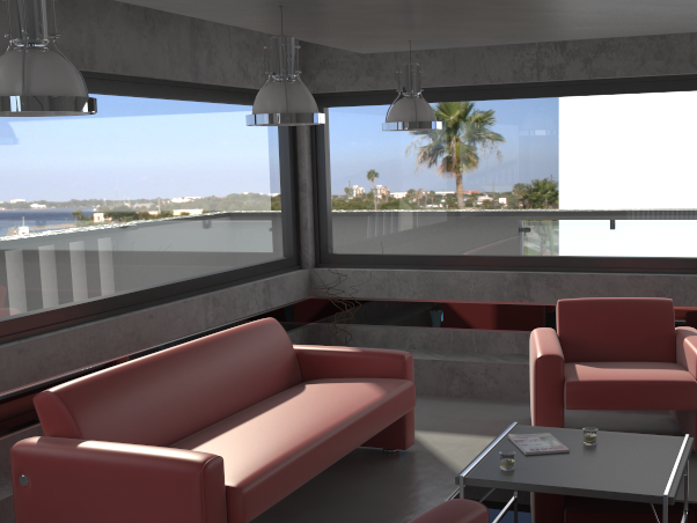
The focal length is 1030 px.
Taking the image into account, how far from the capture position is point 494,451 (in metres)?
5.13

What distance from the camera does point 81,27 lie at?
20.0 ft

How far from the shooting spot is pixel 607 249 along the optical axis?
26.5 feet

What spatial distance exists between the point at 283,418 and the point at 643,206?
3769 millimetres

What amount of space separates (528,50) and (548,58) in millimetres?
170

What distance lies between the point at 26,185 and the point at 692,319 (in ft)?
15.9

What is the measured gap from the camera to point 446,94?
8.42 metres

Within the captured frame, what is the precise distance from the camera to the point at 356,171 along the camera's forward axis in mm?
8873

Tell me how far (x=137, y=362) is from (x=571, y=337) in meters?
3.13

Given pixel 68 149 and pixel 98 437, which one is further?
pixel 68 149

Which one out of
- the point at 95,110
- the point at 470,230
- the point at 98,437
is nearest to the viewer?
the point at 95,110

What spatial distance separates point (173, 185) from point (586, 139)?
10.6 feet

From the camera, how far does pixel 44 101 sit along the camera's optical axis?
128 inches

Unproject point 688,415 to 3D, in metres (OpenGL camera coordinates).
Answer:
(2.19, -0.99, -6.49)

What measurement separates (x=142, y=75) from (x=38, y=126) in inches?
36.1

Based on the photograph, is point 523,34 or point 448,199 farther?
point 448,199

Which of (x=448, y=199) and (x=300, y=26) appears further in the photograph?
(x=448, y=199)

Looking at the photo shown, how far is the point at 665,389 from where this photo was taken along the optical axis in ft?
20.2

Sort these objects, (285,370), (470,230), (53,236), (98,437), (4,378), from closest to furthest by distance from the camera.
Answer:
(98,437) < (4,378) < (53,236) < (285,370) < (470,230)

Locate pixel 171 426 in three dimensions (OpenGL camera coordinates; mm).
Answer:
(-922, -864, -5369)

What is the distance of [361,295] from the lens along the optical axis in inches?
345

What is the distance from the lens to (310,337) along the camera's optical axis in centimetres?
897

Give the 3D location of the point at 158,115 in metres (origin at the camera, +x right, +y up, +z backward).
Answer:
(-1.29, 0.99, -7.09)
